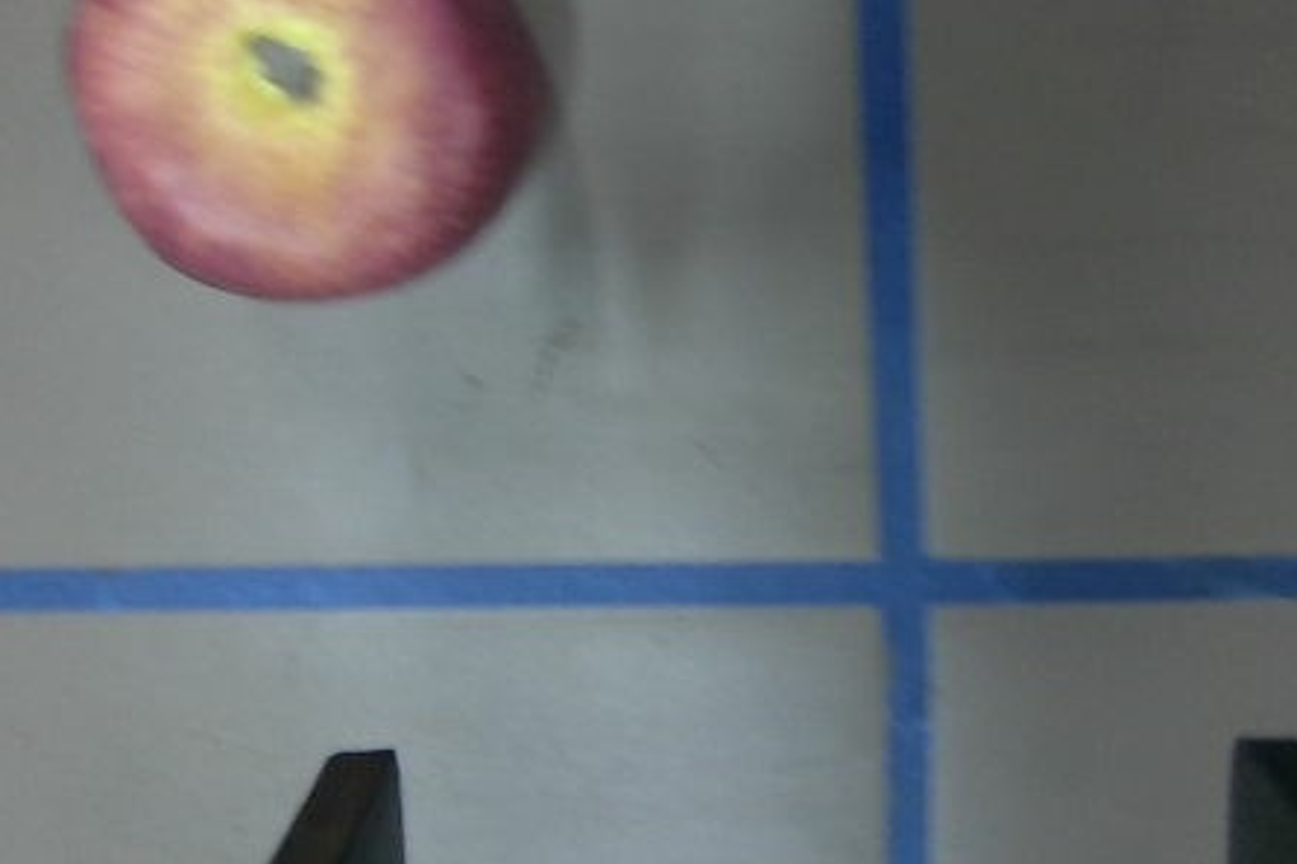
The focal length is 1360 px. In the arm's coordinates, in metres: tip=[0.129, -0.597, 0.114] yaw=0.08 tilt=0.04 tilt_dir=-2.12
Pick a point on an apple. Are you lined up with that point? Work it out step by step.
Apple: pixel (305, 77)
Spot straight below the gripper: (781, 477)
Error right in the picture ≈ -0.073 m
Error up in the picture ≈ 0.083 m
Picture right, in the arm's axes = (cos(yaw), sin(yaw)) = (cos(0.08), sin(0.08)) = (0.997, 0.080)
Picture up, in the arm's axes = (-sin(yaw), cos(yaw)) = (-0.080, 0.997)
Move = error right * picture right + error up * picture up = -0.073 * (0.997, 0.080) + 0.083 * (-0.080, 0.997) = (-0.079, 0.077) m
Target = tip + move = (0.129, -0.597) + (-0.079, 0.077) = (0.050, -0.520) m
Distance to move = sqrt((-0.079)^2 + 0.077^2) = 0.110 m
Lined up (within 0.02 m)? 0.110 >= 0.02, so no
